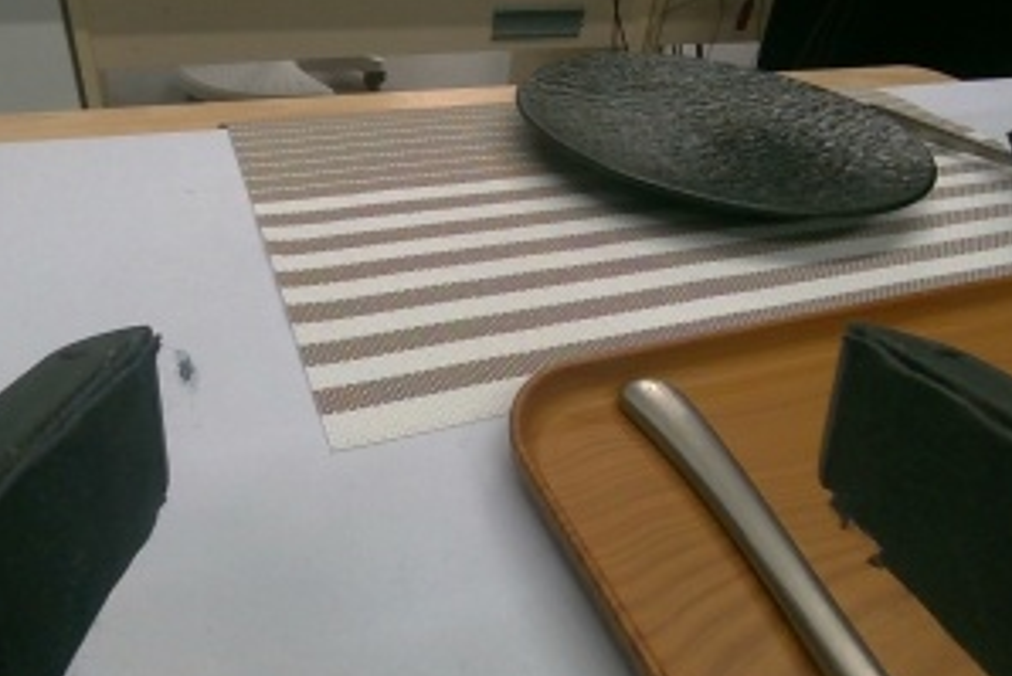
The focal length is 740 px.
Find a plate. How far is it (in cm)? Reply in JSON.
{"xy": [725, 134], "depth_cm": 40.0}
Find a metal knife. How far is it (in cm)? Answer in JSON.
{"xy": [759, 531], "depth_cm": 18.1}
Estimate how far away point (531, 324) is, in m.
0.261
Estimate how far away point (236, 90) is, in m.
1.856
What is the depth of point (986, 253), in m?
0.329
